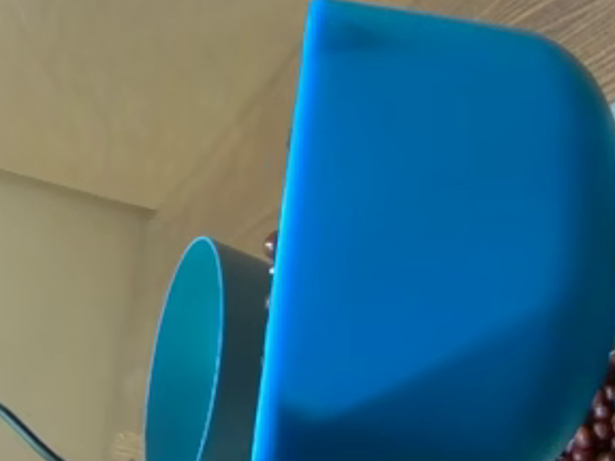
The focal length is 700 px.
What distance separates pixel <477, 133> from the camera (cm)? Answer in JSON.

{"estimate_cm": 10.4}

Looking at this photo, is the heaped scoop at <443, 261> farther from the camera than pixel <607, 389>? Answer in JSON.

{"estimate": false}

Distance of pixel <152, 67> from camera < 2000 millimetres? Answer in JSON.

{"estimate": true}

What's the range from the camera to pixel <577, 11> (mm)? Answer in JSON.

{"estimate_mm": 322}

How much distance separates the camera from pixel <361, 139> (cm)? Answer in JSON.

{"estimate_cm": 10.1}

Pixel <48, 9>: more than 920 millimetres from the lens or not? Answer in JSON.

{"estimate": false}

